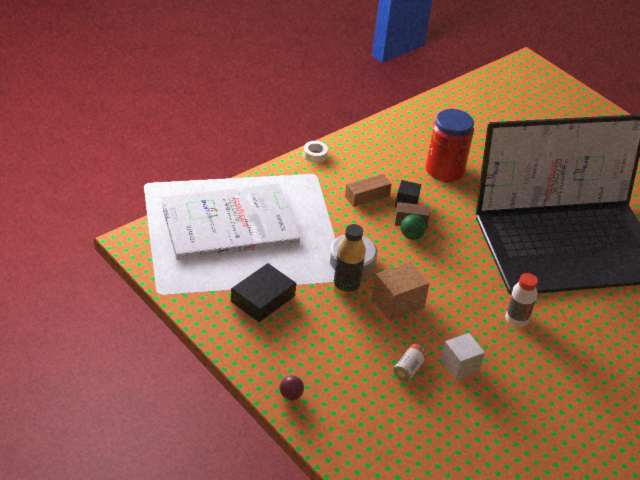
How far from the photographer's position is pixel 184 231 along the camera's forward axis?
2.082 meters

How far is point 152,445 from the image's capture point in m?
2.617

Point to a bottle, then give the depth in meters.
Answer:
(349, 262), 1.957 meters

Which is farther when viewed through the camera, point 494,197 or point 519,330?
point 494,197

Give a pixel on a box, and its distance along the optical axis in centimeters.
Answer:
[263,292], 195.8 centimeters

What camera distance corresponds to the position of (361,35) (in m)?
3.958

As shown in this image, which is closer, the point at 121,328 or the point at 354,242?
the point at 354,242

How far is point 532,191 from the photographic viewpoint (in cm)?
219.0

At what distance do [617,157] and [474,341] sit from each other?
0.538m

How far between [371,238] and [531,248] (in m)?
0.300

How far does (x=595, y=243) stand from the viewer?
2160mm

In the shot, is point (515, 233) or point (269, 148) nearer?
point (515, 233)

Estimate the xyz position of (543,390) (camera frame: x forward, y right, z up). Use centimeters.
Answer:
(189.6, 37.1, -25.0)

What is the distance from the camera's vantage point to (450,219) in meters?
2.194

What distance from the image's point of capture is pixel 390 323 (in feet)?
6.491

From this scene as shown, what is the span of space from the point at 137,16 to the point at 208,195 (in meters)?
1.939

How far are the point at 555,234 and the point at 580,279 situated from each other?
0.398 feet

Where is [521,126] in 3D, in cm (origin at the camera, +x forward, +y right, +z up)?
(210.7, 37.2, 21.0)

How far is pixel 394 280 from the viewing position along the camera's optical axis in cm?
196.7
